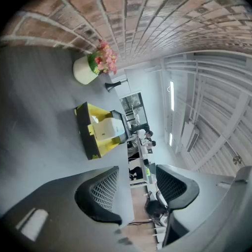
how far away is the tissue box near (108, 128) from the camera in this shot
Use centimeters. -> 29.4 cm
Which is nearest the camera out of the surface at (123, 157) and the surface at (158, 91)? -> the surface at (123, 157)
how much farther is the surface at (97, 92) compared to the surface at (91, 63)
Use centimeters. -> 20.5 cm
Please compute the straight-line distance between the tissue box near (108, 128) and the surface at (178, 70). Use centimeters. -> 262.2 cm
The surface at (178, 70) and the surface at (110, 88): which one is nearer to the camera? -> the surface at (110, 88)
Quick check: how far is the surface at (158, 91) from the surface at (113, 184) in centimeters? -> 380.6 cm
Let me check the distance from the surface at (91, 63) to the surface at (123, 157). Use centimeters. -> 58.6 cm
